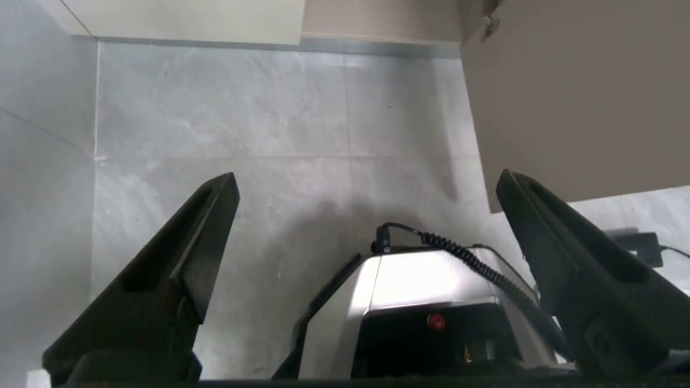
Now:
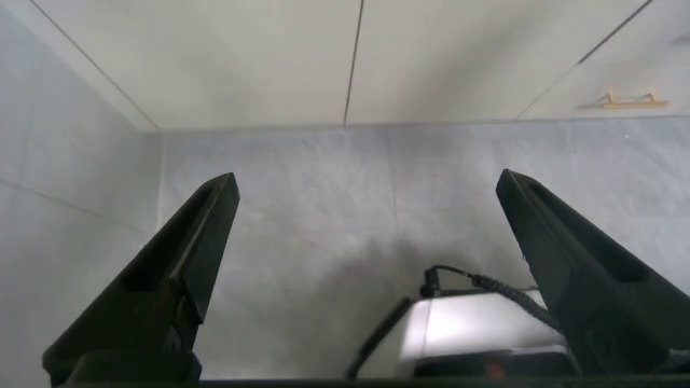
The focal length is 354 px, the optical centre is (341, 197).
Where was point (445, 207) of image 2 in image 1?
[398, 139]
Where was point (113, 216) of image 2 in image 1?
[39, 122]
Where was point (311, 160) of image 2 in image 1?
[264, 82]
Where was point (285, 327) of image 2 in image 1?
[235, 249]
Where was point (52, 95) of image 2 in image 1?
out of view
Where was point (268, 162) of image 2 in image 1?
[218, 82]
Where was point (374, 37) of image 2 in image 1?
out of view
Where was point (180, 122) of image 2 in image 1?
[115, 24]
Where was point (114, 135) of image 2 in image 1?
[33, 28]
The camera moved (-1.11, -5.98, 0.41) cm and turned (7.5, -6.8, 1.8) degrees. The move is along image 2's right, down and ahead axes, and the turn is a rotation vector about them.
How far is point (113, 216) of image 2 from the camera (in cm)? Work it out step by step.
Same point in image 1: (39, 122)
Lens distortion: small
Corrected for the turn = (39, 122) rotated by (-7.5, 6.8, -1.8) degrees = (108, 182)
Disparity in y = 182 - 216 = -34 px
Pixels from centre = 182 - 197 = -15 px
Depth = (focal length * move down - pixels from centre * move ahead) / disparity = (354 * (-5.98) - (-15) * 0.41) / (-34) = (-2116.92 - (-6.15)) / (-34) = -2110.77 / (-34) = 62.1 cm
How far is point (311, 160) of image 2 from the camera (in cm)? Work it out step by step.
Same point in image 1: (264, 82)
Lens distortion: small
Corrected for the turn = (264, 82) rotated by (-7.5, 6.8, -1.8) degrees = (306, 135)
Disparity in y = 135 - 160 = -25 px
Pixels from centre = 135 - 197 = -62 px
Depth = (focal length * move down - pixels from centre * move ahead) / disparity = (354 * (-5.98) - (-62) * 0.41) / (-25) = (-2116.92 - (-25.42)) / (-25) = -2091.5 / (-25) = 83.7 cm
